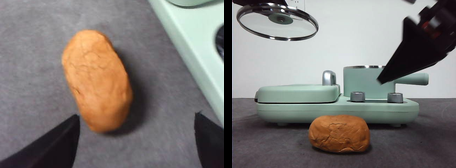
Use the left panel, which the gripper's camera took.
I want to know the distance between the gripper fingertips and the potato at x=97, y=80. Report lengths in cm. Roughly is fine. approx. 8 centimetres
